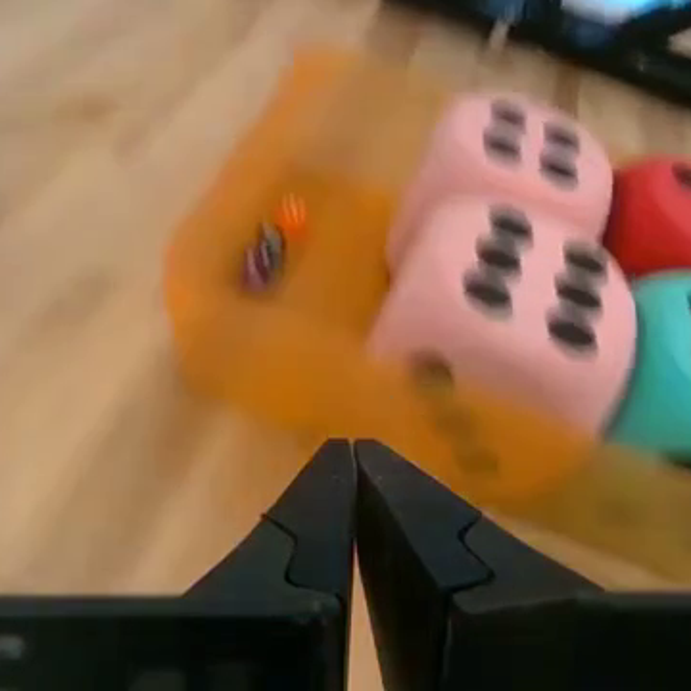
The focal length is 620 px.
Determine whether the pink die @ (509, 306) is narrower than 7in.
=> yes
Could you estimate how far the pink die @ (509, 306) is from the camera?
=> Looks like 19.9cm.
